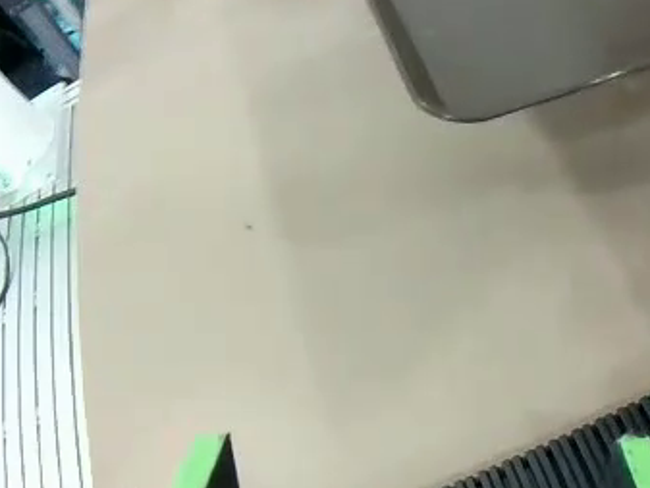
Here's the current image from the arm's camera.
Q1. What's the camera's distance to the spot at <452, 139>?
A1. Approx. 0.570 m.

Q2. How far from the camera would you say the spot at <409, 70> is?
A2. Approx. 0.396 m.

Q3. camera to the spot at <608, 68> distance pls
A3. Approx. 0.363 m.

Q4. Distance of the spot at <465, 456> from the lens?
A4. Approx. 0.428 m.

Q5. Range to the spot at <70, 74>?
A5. Approx. 2.241 m.

